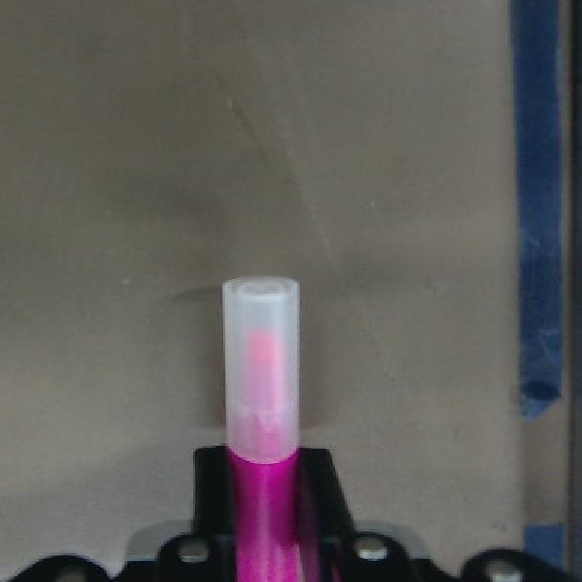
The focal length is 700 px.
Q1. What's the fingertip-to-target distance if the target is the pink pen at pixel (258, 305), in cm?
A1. 4.8 cm

